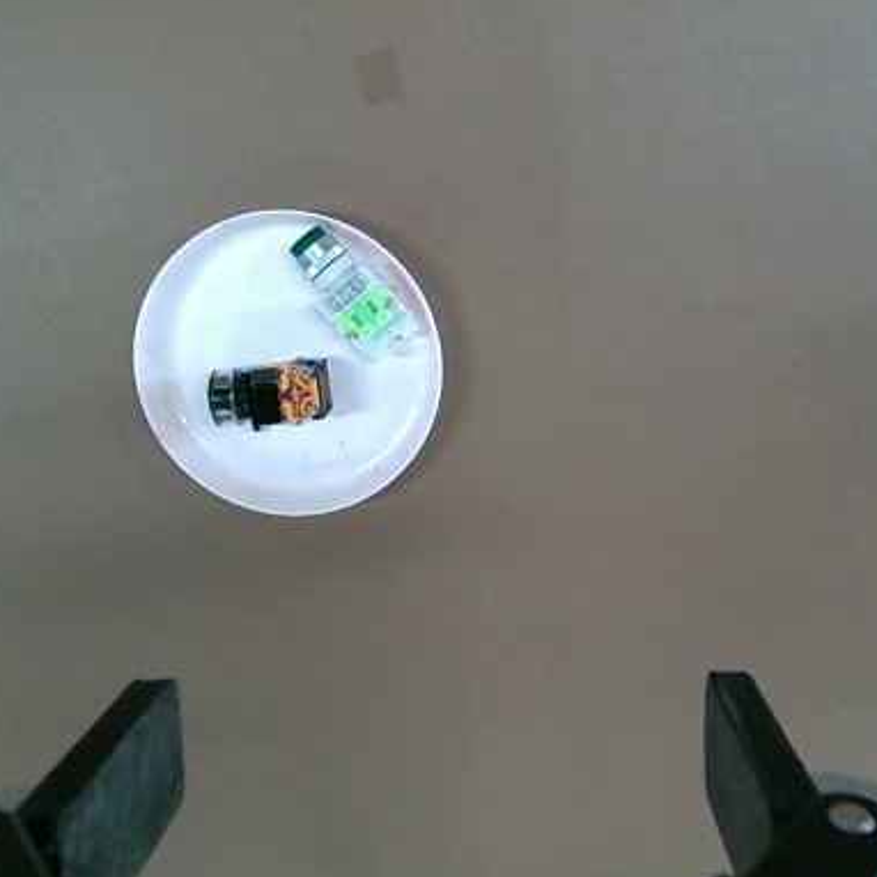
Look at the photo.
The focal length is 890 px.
tool tip to the switch @ (274, 396) (centimeters) ... 38.1
